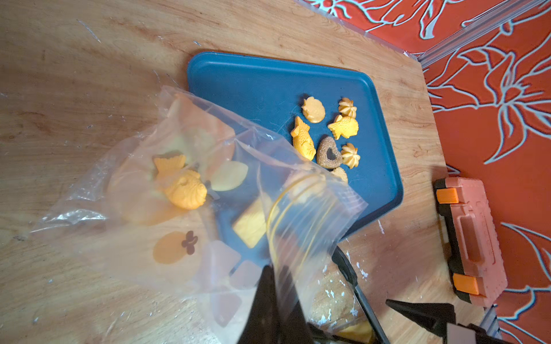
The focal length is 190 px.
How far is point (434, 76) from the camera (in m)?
0.663
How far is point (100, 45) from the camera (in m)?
0.192
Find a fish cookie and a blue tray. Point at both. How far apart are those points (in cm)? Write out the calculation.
Fish cookie: pixel (343, 127), depth ≈ 33.5 cm
Blue tray: pixel (261, 87), depth ≈ 27.8 cm
Gap across the image ≈ 14.3 cm
Depth gap = 33.5 − 27.8 = 5.7 cm
Straight-line distance = √(gap across the image² + depth gap²) = √(14.3² + 5.7²) = 15.4 cm
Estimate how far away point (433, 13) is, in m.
0.495
